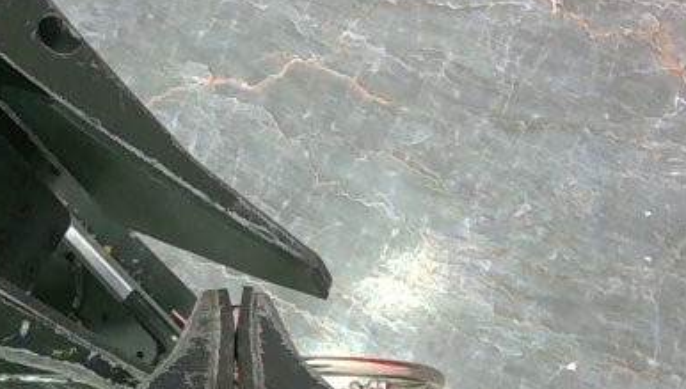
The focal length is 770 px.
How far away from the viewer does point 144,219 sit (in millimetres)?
180

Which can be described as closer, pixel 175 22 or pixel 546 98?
pixel 546 98

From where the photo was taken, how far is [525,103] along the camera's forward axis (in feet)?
1.613

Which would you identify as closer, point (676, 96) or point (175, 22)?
point (676, 96)

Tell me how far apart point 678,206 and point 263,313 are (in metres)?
0.382

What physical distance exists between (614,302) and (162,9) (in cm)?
38.2

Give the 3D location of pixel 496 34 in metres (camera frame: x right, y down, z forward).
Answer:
(0.096, -0.102, 0.509)

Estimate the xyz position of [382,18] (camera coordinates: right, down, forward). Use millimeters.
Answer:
(25, -120, 533)

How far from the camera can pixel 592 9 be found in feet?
1.626

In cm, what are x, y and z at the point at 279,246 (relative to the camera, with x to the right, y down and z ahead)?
(-1.4, 1.1, 16.5)

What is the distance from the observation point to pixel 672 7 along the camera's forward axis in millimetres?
483

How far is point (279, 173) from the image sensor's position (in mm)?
525

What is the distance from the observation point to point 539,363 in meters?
0.451

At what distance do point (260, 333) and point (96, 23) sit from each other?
1.780 feet

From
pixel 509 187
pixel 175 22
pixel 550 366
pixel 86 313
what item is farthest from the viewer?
pixel 175 22

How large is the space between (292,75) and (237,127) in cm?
5.3

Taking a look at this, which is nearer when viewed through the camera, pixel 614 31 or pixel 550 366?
pixel 550 366

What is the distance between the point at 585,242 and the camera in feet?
1.514

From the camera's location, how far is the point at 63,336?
0.470 feet

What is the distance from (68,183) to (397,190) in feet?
1.055

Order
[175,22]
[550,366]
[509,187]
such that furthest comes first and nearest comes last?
[175,22]
[509,187]
[550,366]

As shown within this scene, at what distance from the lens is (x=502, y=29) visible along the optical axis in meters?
0.508

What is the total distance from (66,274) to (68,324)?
0.399m
